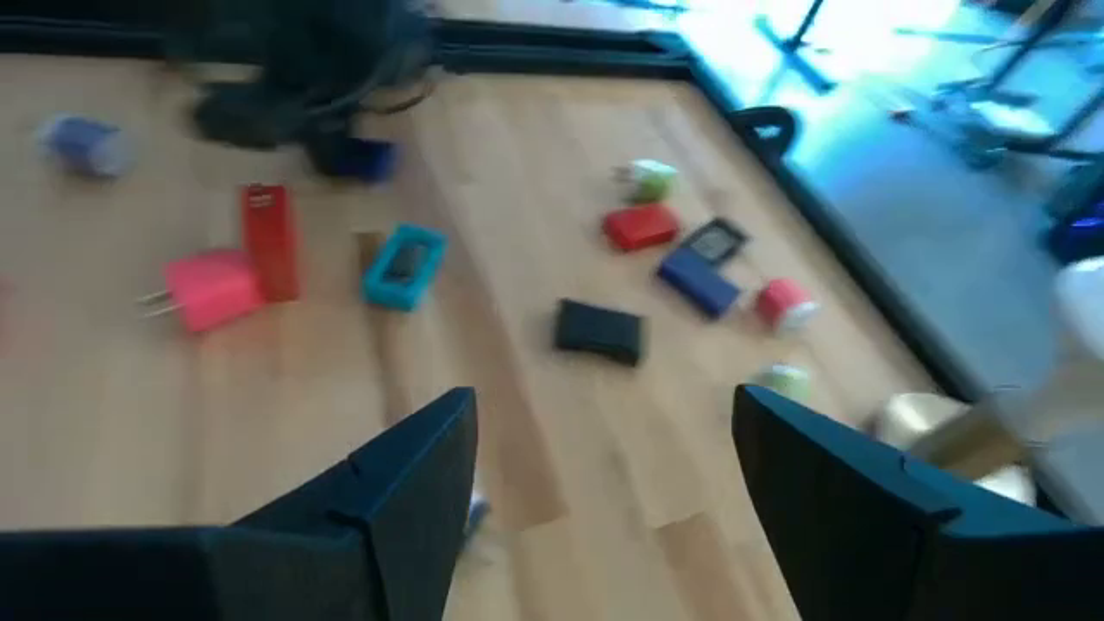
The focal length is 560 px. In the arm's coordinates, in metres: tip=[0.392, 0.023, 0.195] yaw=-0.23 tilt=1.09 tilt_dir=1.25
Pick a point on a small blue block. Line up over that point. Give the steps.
Small blue block: at (687, 273)
Where the gripper would land: below the image
Error right in the image ≈ 0.120 m
Error up in the image ≈ 0.248 m
Image right, in the arm's axes = (cos(yaw), sin(yaw)) = (cos(-0.23), sin(-0.23)) = (0.974, -0.228)
Image up, in the arm's axes = (-sin(yaw), cos(yaw)) = (0.228, 0.974)
Move = error right * image right + error up * image up = 0.120 * (0.974, -0.228) + 0.248 * (0.228, 0.974) = (0.173, 0.214) m
New position = tip + move = (0.392, 0.023) + (0.173, 0.214) = (0.565, 0.237) m
Length of the move = sqrt(0.173^2 + 0.214^2) = 0.275 m
Lined up already (within 0.02 m)? 0.275 >= 0.02, so no
